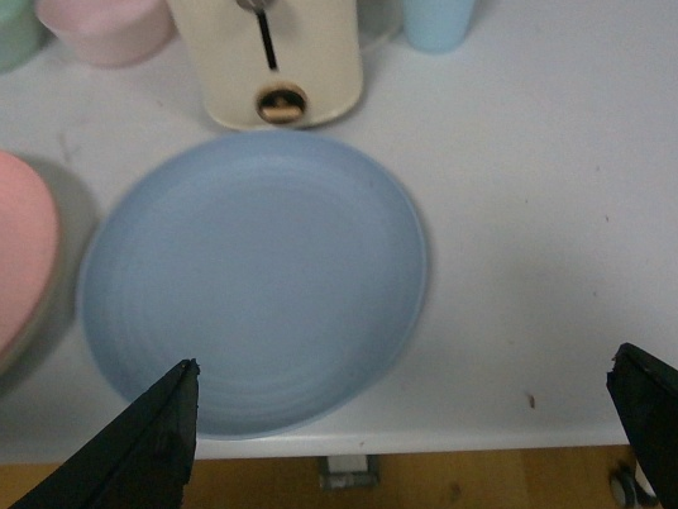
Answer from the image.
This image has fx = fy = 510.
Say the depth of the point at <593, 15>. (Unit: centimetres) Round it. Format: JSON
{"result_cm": 49}

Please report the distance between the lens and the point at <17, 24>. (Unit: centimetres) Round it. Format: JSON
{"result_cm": 47}

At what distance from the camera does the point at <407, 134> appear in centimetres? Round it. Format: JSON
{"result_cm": 42}

